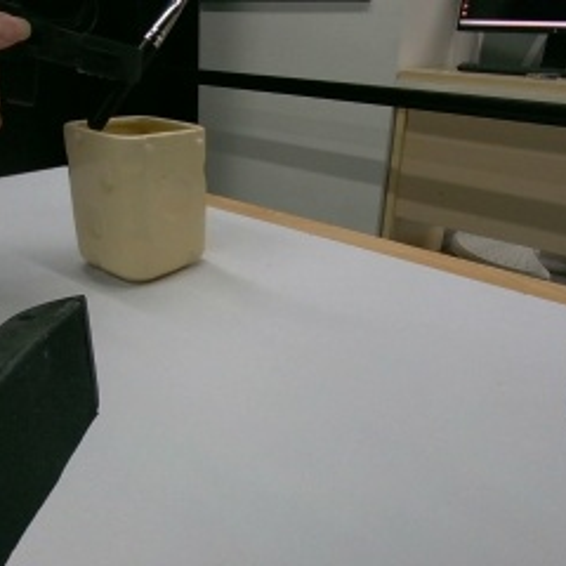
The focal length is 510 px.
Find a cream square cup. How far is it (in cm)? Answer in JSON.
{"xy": [135, 161], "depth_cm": 34.1}
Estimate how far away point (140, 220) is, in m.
0.361
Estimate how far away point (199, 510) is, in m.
0.201
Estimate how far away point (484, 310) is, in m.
0.374
